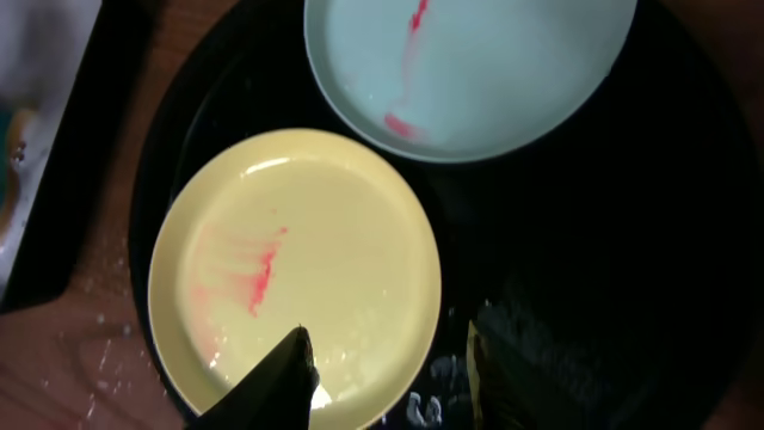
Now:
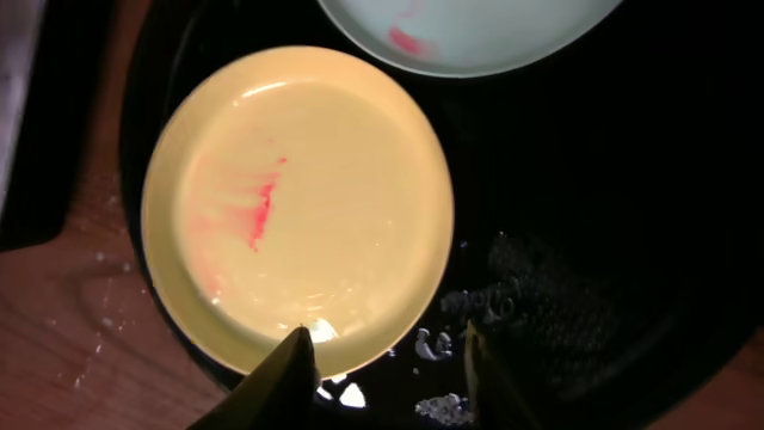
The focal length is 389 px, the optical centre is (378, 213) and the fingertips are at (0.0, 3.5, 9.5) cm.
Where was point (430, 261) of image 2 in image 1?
[421, 328]
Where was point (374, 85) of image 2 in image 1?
[368, 164]
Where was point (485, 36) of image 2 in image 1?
[471, 125]
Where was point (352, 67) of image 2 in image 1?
[349, 148]
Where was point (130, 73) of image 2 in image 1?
[146, 146]
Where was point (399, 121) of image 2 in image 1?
[391, 197]
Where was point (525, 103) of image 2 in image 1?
[508, 184]
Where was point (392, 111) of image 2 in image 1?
[384, 188]
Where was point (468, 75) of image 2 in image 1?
[457, 159]
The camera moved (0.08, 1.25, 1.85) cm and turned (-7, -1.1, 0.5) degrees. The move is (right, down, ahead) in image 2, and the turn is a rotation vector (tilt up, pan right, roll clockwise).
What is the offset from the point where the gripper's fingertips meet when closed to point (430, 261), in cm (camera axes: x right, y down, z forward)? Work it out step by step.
Match in image 1: (421, 328)
Lens distortion: small
With the camera's turn undone = (421, 328) rotated by (7, 1.1, -0.5) degrees = (428, 278)
Shift in y = 278 - 261 = 17 px
Pixels from centre = 278 - 213 = 65 px
Depth = (focal length × move down - pixels from centre × move ahead) / shift = (389 × 1.25 - 65 × 1.85) / 17 = (486.25 - 120.25) / 17 = 366 / 17 = 21.5 cm
Right of the camera = (x - centre x) × depth / focal length = (430 - 378) × 21.5 / 389 = 2.9 cm
Down from the camera = (y - centre y) × depth / focal length = (261 - 213) × 21.5 / 389 = 2.7 cm
Offset = (right, down, depth) - fingertips = (2.9, 2.7, 21.5) - (0.0, 3.5, 9.5) = (2.9, -0.8, 12.0) cm
Between the fingers? no
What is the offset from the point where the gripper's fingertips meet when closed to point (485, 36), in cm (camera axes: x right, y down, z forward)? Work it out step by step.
Match in image 1: (471, 125)
Lens distortion: small
With the camera's turn undone = (471, 125) rotated by (7, 1.1, -0.5) degrees = (481, 72)
Shift in y = 72 - 36 = 36 px
Pixels from centre = 72 - 213 = -141 px
Depth = (focal length × move down - pixels from centre × move ahead) / shift = (389 × 1.25 - (-141) × 1.85) / 36 = (486.25 - (-260.85)) / 36 = 747.1 / 36 = 20.8 cm
Right of the camera = (x - centre x) × depth / focal length = (485 - 378) × 20.8 / 389 = 5.7 cm
Down from the camera = (y - centre y) × depth / focal length = (36 - 213) × 20.8 / 389 = -9.5 cm
Offset = (right, down, depth) - fingertips = (5.7, -9.5, 20.8) - (0.0, 3.5, 9.5) = (5.7, -13.0, 11.3) cm
Between the fingers? no
